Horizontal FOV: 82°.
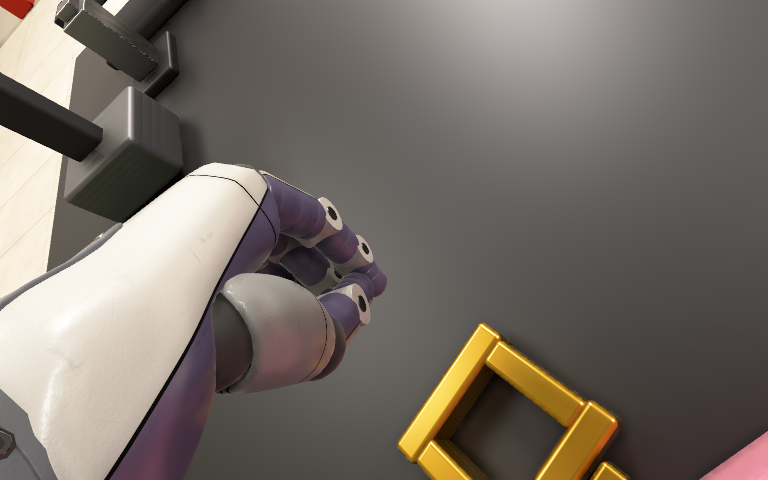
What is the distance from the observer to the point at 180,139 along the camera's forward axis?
62.1 cm

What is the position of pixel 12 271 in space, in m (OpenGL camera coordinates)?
(-2.307, -0.196, -2.732)

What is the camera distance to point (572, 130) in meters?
0.318

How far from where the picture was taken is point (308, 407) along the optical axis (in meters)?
0.351

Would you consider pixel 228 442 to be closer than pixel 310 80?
Yes

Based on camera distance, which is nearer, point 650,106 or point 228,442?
point 650,106

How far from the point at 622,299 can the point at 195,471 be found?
0.374m

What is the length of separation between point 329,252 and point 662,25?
0.979 feet

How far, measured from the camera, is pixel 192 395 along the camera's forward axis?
0.255ft

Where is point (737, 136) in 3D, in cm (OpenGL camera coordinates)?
(21.0, 6.2, -26.1)

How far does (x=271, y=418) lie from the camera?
36.6 centimetres

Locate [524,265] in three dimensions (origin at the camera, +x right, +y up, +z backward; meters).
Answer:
(0.096, -0.017, -0.301)

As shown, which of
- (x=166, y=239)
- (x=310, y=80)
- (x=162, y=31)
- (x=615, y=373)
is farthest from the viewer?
(x=162, y=31)

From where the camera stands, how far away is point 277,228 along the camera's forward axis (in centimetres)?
12.9

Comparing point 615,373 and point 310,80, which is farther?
point 310,80

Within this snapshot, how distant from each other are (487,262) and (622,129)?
5.04 inches

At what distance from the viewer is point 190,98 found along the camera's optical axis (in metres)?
0.662

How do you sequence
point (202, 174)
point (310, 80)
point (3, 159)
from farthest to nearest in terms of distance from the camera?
point (3, 159)
point (310, 80)
point (202, 174)

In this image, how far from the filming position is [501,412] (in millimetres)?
274

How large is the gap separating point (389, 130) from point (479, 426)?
0.875 ft

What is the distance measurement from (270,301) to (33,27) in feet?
22.770

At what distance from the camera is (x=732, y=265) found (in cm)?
24.0

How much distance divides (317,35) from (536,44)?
288mm
